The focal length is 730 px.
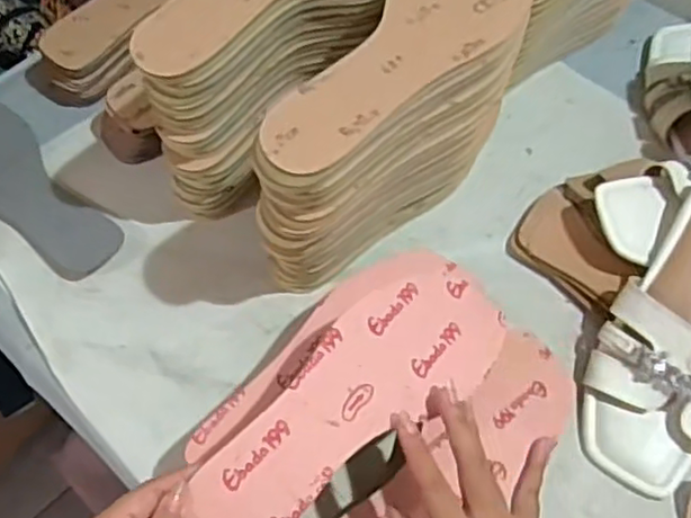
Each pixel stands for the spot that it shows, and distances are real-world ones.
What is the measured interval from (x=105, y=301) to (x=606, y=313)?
15.37 inches

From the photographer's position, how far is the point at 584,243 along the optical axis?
0.62 metres

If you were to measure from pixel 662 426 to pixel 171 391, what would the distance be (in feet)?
1.17

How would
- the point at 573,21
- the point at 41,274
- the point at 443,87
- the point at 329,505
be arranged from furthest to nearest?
the point at 573,21 > the point at 41,274 > the point at 329,505 > the point at 443,87

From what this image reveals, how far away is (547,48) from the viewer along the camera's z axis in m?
0.67

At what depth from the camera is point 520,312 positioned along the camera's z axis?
611 millimetres

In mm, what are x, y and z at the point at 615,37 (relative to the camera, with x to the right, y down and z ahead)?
(260, -216, 752)

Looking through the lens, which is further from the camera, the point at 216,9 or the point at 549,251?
the point at 549,251

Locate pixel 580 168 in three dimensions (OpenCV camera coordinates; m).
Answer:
(0.202, -0.079, 0.667)

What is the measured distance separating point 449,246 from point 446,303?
0.15 m

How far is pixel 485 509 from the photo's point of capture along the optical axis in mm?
404

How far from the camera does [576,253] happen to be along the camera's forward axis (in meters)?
0.61

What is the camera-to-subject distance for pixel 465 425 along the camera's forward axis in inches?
16.69

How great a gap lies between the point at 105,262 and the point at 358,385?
0.879 feet

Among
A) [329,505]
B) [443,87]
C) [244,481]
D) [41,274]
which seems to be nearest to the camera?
[244,481]

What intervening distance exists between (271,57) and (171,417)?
0.893 ft

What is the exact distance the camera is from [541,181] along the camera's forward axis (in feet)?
2.17

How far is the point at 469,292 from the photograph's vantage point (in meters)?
0.49

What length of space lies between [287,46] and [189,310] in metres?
0.22

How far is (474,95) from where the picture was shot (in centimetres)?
49.4

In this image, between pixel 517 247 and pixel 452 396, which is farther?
pixel 517 247

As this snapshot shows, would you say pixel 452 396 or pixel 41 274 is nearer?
pixel 452 396

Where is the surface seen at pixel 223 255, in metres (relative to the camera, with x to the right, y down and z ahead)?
(-0.104, -0.003, 0.607)
